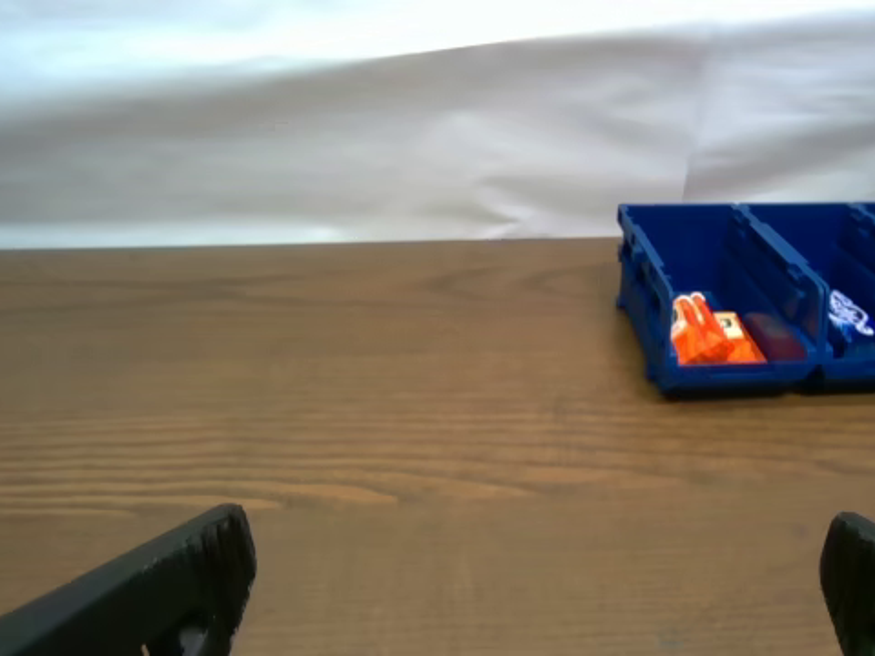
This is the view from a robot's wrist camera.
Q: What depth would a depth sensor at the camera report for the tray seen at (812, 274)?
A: 36.4 cm
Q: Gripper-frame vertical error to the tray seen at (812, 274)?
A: 5.8 cm down
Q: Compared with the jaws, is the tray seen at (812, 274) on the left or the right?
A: Right
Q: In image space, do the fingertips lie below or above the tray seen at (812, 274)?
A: Below
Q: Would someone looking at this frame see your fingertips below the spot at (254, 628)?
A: No
